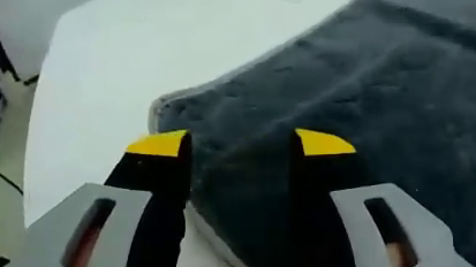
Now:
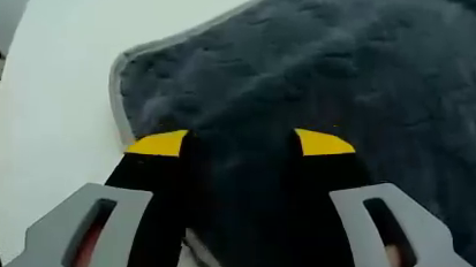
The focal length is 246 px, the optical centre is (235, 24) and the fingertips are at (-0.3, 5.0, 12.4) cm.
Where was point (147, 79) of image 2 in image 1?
[180, 120]
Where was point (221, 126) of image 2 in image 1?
[243, 159]
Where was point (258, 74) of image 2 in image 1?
[277, 116]
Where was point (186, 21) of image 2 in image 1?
[213, 68]
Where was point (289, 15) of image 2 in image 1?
[307, 63]
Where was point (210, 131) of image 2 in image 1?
[234, 165]
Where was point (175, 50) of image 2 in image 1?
[205, 96]
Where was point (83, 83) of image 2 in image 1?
[117, 122]
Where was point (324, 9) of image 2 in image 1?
[339, 57]
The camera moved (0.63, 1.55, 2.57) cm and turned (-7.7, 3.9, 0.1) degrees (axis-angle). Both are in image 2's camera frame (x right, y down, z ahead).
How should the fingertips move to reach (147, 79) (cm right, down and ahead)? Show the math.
Same point in image 1: (180, 120)
Lens distortion: small
With the camera's turn undone = (180, 120) rotated by (7.7, -3.9, -0.1) degrees = (165, 85)
Parallax in x = 165 - 147 = 18 px
Pixels from centre = 165 - 235 = -70 px
Depth = (focal length * move right - pixels from centre * move ahead) / parallax = (246 * 0.63 - (-70) * 2.57) / 18 = (154.98 - (-179.9)) / 18 = 334.88 / 18 = 18.6 cm
Right of the camera ~ -7.1 cm
Down from the camera ~ 4.5 cm
From the fingertips = (right, down, depth) - fingertips = (-7.1, 4.5, 18.6) - (-0.3, 5.0, 12.4) = (-6.8, -0.5, 6.2) cm
Would the fingertips close on that exact spot? no
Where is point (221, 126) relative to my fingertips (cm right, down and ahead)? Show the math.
Same point in image 1: (243, 159)
Lens distortion: too large to triangulate
Depth by eye ~ 13.5 cm
Right of the camera ~ -0.8 cm
Down from the camera ~ 6.0 cm
From the fingertips = (right, down, depth) - fingertips = (-0.8, 6.0, 13.5) - (-0.3, 5.0, 12.4) = (-0.5, 1.0, 1.1) cm
Would the fingertips close on that exact spot? maybe
